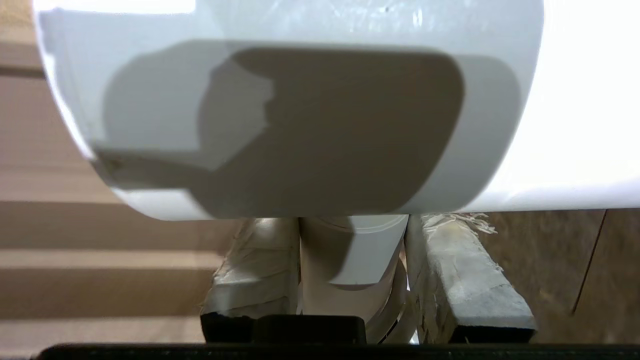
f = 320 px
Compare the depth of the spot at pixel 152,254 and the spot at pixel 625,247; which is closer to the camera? the spot at pixel 625,247
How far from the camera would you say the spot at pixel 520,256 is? 36.4 cm
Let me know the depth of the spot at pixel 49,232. 37.6 cm
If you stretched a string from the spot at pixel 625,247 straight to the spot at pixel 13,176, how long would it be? 60.3 cm
